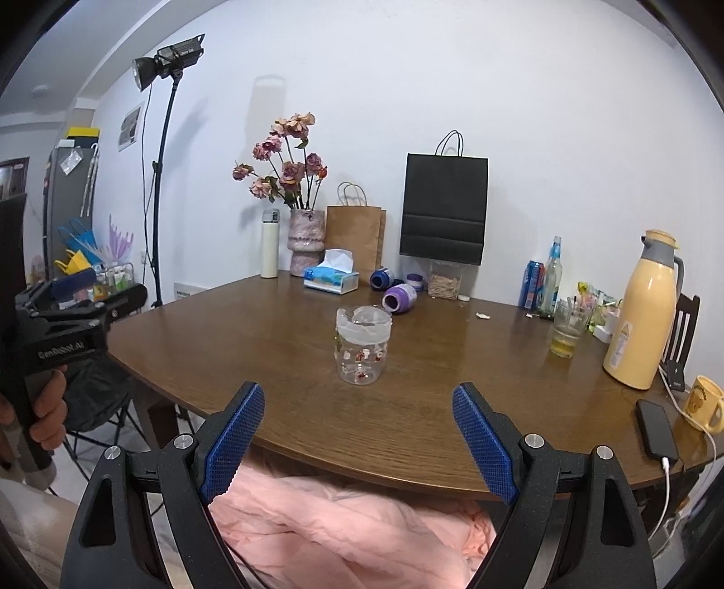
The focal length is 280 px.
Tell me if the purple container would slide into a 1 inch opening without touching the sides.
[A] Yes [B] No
[B]
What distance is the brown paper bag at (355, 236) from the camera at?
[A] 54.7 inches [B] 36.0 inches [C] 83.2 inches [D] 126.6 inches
[B]
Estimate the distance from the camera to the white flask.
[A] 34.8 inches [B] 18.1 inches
[A]
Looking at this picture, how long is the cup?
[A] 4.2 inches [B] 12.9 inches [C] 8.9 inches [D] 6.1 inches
[A]
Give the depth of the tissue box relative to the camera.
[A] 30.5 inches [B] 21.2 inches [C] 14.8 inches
[A]
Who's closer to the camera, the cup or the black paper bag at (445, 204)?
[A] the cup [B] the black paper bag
[A]
